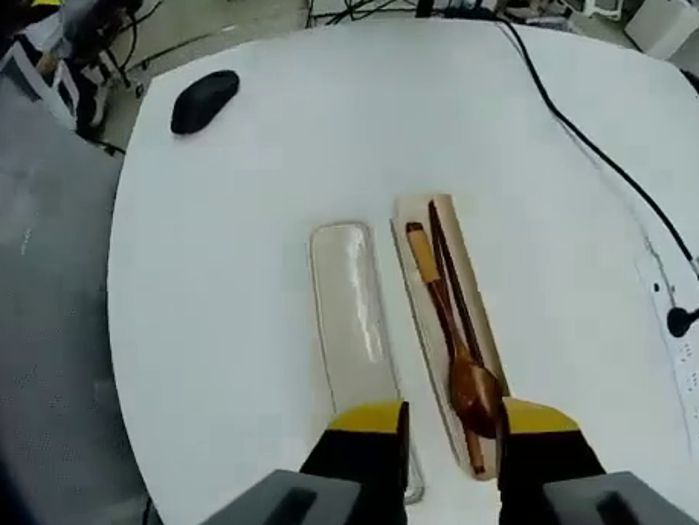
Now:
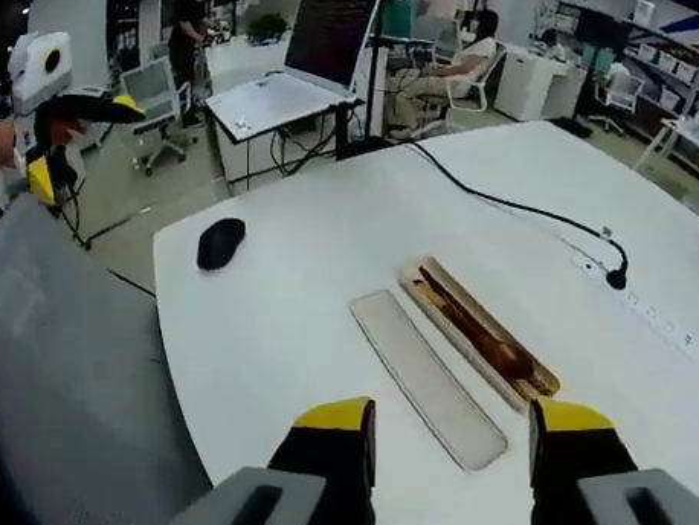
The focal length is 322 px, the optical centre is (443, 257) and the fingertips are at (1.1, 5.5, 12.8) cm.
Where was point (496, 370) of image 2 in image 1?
[455, 409]
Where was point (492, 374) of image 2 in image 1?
[448, 410]
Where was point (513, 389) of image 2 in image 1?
[464, 439]
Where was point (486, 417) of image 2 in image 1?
[413, 456]
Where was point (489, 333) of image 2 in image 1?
[472, 343]
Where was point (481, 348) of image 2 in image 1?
[451, 364]
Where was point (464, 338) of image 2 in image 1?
[438, 337]
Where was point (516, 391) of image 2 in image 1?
[466, 442]
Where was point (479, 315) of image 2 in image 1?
[474, 311]
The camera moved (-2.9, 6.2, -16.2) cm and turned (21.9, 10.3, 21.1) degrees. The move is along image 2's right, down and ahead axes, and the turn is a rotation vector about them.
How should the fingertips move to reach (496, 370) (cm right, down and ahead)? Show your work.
Match in image 1: (455, 409)
Lens distortion: small
Without the rotation = (455, 409) rotated by (-21.9, -10.3, -21.1) degrees = (490, 589)
Parallax in y = 589 - 370 = 219 px
Pixels from centre = 589 - 257 = 332 px
Depth = (focal length * move down - pixels from centre * move ahead) / parallax = (322 * 6.2 - 332 * (-16.2)) / 219 = (1996.4 - (-5378.4)) / 219 = 7374.8 / 219 = 33.7 cm
Right of the camera: about 5.9 cm
Down from the camera: about 12.4 cm
From the fingertips = (right, down, depth) - fingertips = (5.9, 12.4, 33.7) - (1.1, 5.5, 12.8) = (4.8, 6.9, 20.9) cm
Is that point where the fingertips would close? no
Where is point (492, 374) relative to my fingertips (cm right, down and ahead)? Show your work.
Match in image 1: (448, 410)
Lens distortion: small
Without the rotation = (448, 410) rotated by (-21.9, -10.3, -21.1) degrees = (483, 596)
Parallax in y = 596 - 374 = 222 px
Pixels from centre = 596 - 257 = 339 px
Depth = (focal length * move down - pixels from centre * move ahead) / parallax = (322 * 6.2 - 339 * (-16.2)) / 222 = (1996.4 - (-5491.8)) / 222 = 7488.2 / 222 = 33.7 cm
Right of the camera: about 5.4 cm
Down from the camera: about 13.0 cm
From the fingertips = (right, down, depth) - fingertips = (5.4, 13.0, 33.7) - (1.1, 5.5, 12.8) = (4.3, 7.5, 20.9) cm
Is that point where the fingertips would close? no
